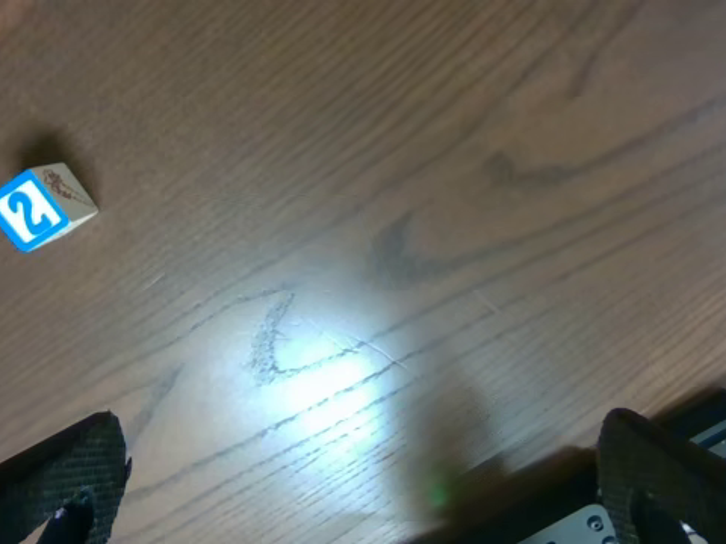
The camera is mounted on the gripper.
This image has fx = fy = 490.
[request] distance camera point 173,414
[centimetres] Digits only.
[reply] 29.2
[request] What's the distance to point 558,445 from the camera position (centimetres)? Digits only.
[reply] 31.4
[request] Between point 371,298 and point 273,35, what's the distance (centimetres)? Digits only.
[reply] 14.3
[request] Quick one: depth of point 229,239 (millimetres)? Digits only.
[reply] 261
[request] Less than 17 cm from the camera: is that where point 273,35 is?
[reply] No
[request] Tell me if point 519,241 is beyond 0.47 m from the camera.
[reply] No
